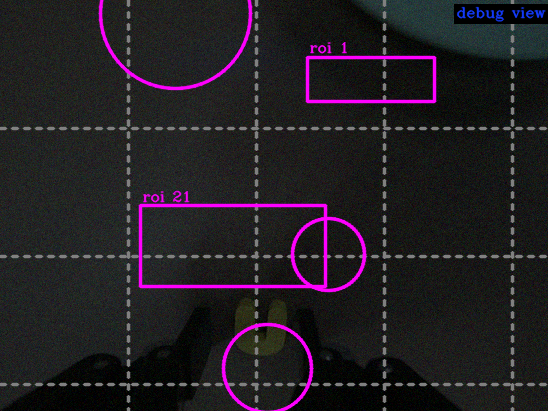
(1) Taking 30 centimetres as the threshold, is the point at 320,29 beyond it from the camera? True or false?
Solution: False
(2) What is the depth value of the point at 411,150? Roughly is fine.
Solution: 14 centimetres
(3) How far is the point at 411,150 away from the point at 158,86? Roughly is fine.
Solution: 11 centimetres
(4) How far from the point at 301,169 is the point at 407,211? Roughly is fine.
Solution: 5 centimetres
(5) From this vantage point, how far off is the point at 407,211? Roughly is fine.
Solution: 15 centimetres
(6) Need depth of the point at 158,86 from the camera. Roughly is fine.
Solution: 14 centimetres
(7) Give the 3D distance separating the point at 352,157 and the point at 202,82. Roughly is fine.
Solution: 7 centimetres
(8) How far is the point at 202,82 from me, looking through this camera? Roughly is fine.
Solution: 14 centimetres
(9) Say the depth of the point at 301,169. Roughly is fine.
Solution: 15 centimetres
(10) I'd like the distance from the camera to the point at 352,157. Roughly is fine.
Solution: 14 centimetres
